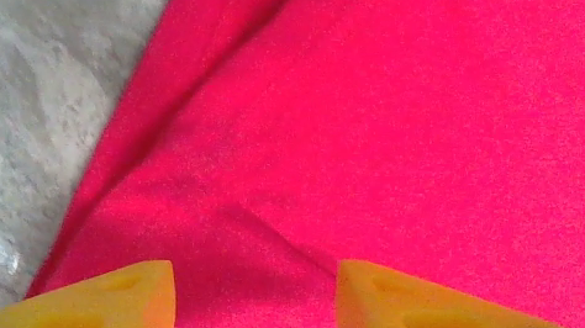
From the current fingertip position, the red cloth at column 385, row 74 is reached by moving 3.8 centimeters to the right, 1.9 centimeters up and 6.3 centimeters forward.
